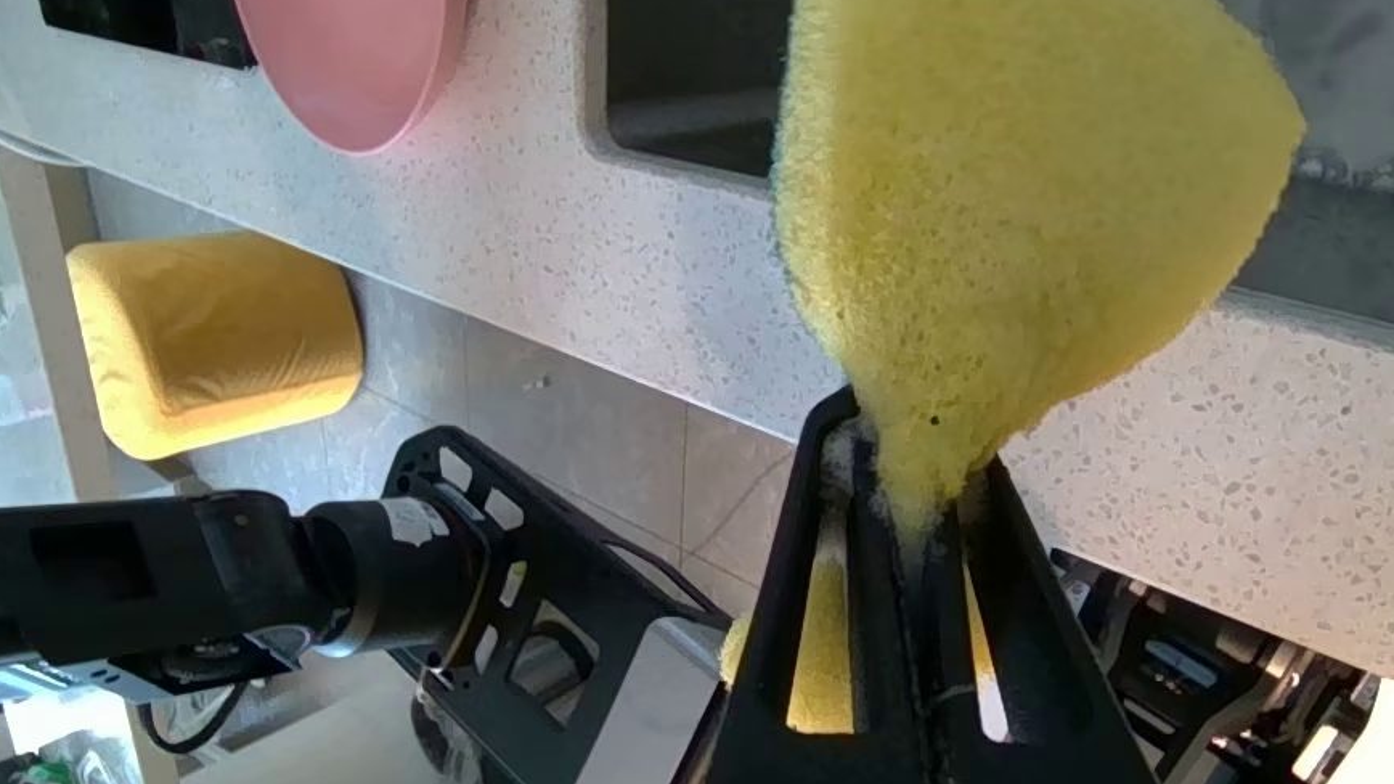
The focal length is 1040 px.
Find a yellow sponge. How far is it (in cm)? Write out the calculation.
Position in the image: (216, 314)
Endpoints: (198, 237), (243, 434)
Size in pixels = √((243 - 198)² + (434 - 237)²) = 202 px
True size ≈ 41.4 cm
Depth = focal length · true size / size in pixels = 1040 · 41.4 / 202 = 213.1 cm
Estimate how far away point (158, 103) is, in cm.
71.7
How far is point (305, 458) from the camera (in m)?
2.619
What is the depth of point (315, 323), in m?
2.209
